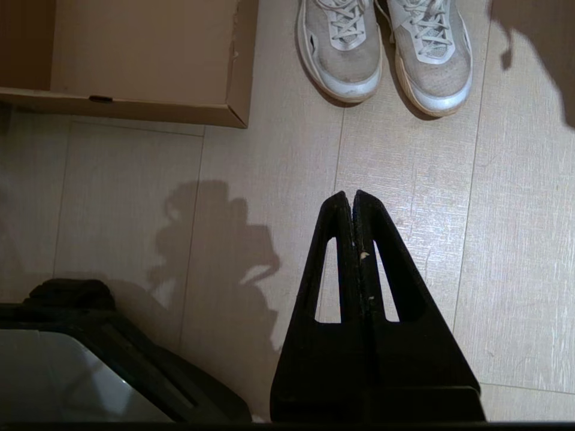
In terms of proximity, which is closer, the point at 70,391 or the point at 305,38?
the point at 70,391

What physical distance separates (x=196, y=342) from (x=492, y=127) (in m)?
0.555

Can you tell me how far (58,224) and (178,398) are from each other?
14.85 inches

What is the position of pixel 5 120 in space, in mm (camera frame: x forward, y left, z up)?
(625, 432, 146)

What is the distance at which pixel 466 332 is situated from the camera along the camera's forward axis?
0.559 metres

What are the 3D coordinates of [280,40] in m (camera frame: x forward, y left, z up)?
(0.586, 0.009, 0.266)

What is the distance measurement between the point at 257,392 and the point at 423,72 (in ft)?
1.729

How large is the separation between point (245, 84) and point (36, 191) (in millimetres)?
364

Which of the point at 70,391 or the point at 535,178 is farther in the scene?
the point at 535,178

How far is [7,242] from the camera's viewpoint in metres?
0.625

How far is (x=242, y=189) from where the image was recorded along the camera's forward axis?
1.945 ft

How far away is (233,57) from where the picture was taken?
1.613 feet

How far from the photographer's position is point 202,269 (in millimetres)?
599

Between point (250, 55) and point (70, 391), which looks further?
point (250, 55)

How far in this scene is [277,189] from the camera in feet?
1.929

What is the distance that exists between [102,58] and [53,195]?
0.221 meters

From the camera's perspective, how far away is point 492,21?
21.74 inches

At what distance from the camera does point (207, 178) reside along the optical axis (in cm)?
59.8

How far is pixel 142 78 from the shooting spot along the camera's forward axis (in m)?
0.601

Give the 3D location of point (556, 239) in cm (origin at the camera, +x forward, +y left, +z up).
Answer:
(54.9, -40.8, -3.7)

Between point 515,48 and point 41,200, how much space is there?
2.486 ft
